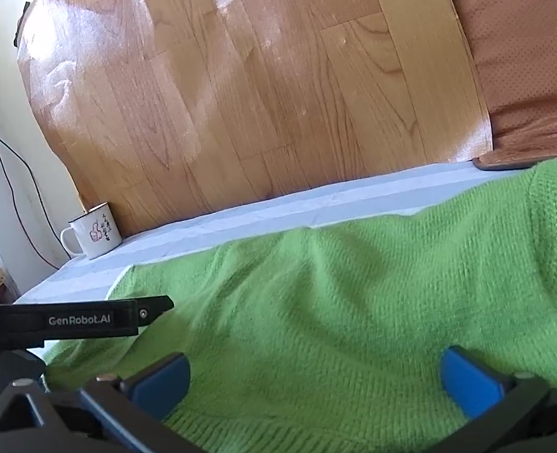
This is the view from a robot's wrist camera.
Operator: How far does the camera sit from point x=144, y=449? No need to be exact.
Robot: Its depth is about 6 centimeters.
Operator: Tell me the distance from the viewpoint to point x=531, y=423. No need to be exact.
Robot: Its depth is about 7 centimeters.
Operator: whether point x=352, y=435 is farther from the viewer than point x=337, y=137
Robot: no
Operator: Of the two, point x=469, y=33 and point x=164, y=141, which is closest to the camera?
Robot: I'd say point x=469, y=33.
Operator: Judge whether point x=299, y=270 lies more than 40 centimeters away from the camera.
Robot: no
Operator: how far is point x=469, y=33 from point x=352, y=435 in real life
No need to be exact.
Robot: Approximately 47 centimeters.
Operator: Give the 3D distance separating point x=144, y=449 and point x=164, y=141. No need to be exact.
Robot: My estimate is 59 centimeters.
